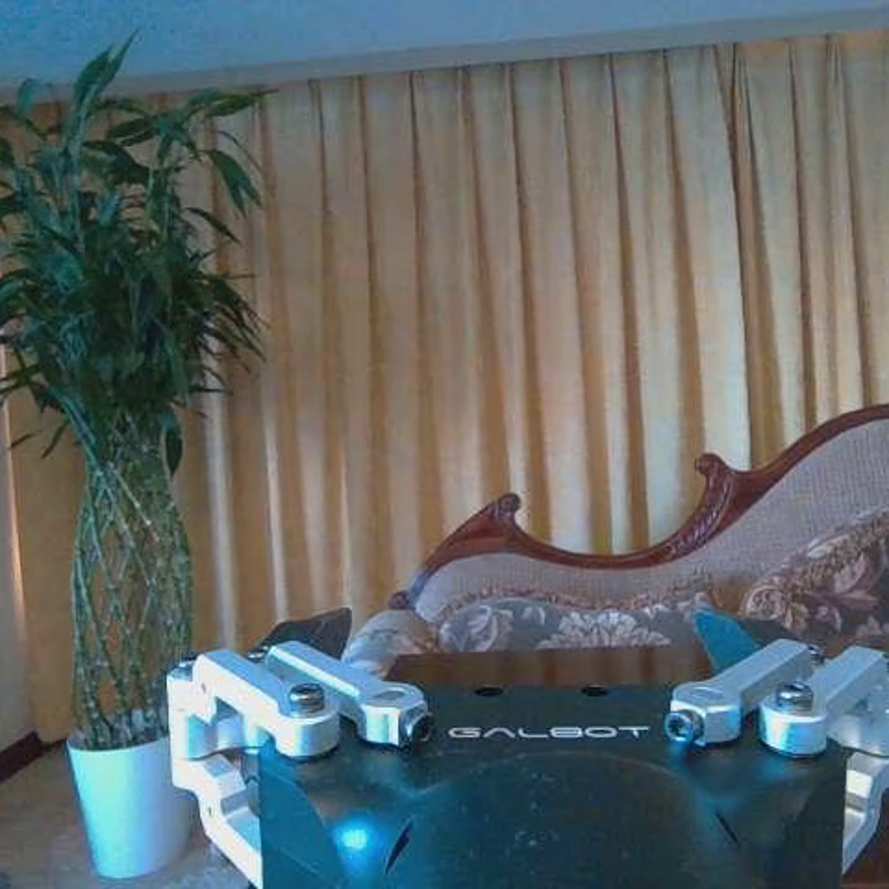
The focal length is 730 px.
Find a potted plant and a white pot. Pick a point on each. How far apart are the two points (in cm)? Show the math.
Potted plant: at (108, 306), depth ≈ 181.7 cm
White pot: at (137, 815), depth ≈ 183.1 cm
Difference in the image plane ≈ 128.9 cm
Depth difference = 183.1 - 181.7 = 1.4 cm
Straight-line distance = √(difference in the image plane² + depth difference²) = √(128.9² + 1.4²) = 128.9 cm
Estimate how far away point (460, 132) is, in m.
2.530
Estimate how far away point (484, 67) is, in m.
2.521
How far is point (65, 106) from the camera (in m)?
2.499
